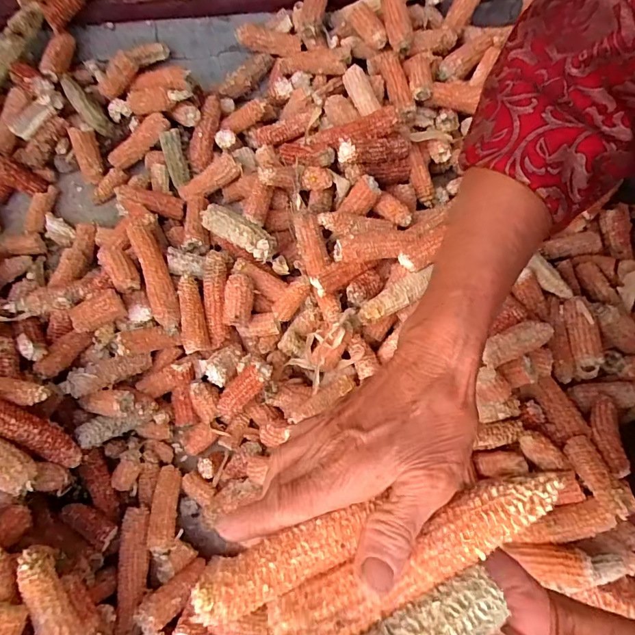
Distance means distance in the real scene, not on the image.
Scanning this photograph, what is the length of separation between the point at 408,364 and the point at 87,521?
17.22 inches

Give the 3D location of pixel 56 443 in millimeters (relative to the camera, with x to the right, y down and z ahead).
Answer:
(-263, 126, 438)

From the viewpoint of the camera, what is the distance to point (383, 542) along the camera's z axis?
20.1 centimetres

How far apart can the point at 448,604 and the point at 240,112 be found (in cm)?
59.0

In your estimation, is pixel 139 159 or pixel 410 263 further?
pixel 139 159

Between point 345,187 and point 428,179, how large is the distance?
0.393 feet

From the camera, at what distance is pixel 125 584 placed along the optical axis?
0.457 m

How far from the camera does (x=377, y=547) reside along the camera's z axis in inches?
7.89

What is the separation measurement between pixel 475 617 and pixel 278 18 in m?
0.706

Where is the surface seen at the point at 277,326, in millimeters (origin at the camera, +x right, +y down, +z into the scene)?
(-48, 10, 526)

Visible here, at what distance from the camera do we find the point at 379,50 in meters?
0.602

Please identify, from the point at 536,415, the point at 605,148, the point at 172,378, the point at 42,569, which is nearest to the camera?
the point at 605,148

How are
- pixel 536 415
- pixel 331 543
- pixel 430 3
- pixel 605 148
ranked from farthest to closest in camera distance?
pixel 430 3
pixel 536 415
pixel 605 148
pixel 331 543

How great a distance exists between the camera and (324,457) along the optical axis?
0.233 m

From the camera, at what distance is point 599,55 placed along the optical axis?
0.232 meters

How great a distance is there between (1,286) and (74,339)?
6.26 inches

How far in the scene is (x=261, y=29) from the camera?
60.4 centimetres

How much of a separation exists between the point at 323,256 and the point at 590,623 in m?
0.390

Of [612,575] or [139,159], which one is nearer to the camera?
[612,575]

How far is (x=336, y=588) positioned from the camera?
0.215 m

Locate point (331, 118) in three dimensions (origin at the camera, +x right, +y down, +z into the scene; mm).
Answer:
(19, -266, 583)

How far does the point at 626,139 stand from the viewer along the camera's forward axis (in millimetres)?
253

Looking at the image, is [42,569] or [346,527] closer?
[346,527]
